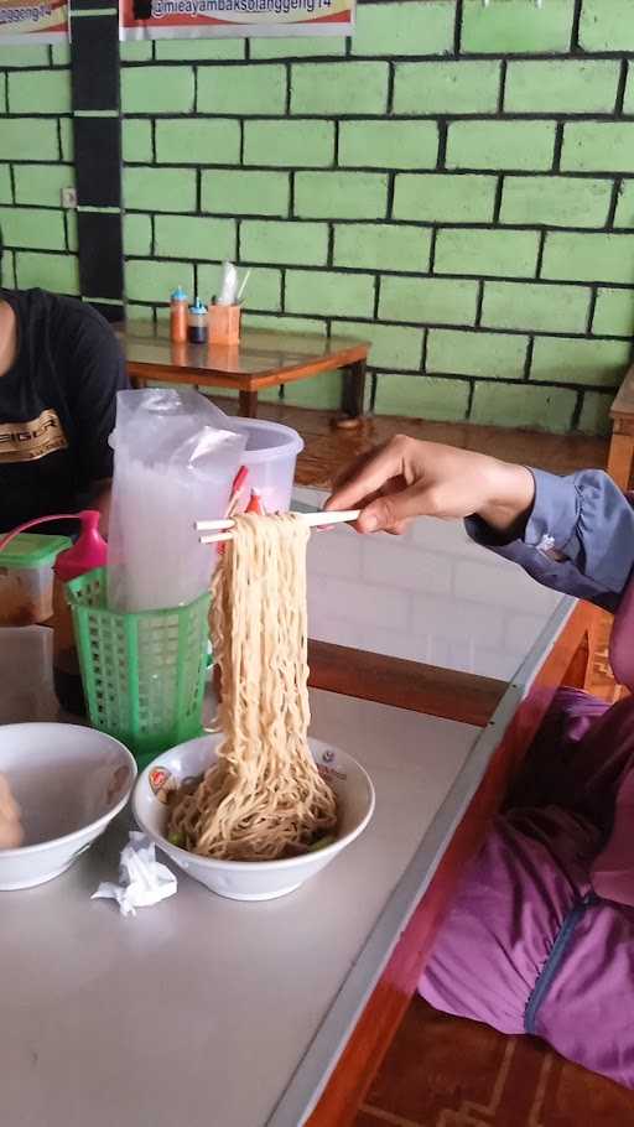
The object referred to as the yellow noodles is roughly 10.7 in long.
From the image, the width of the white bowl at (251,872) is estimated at 7.1 in.
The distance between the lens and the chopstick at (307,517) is 46.2 in.
